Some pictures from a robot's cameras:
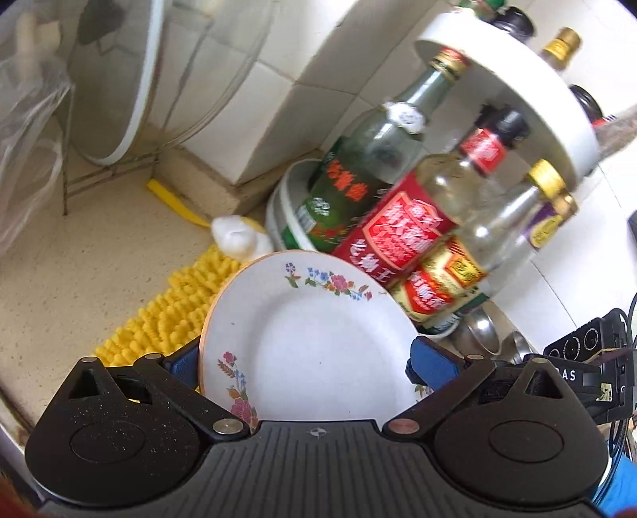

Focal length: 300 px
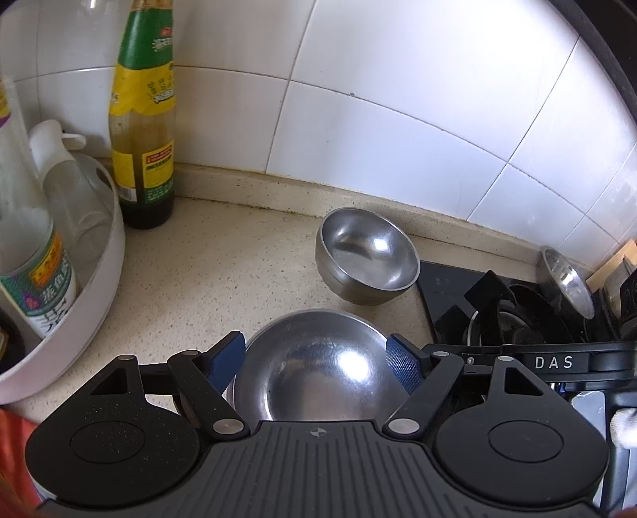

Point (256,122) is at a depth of 303 millimetres.
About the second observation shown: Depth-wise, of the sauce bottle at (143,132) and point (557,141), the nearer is the sauce bottle at (143,132).
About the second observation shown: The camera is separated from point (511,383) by 75 millimetres.
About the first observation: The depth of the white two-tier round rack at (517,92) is 159 millimetres.
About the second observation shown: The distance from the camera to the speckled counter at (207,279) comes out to 287 millimetres.
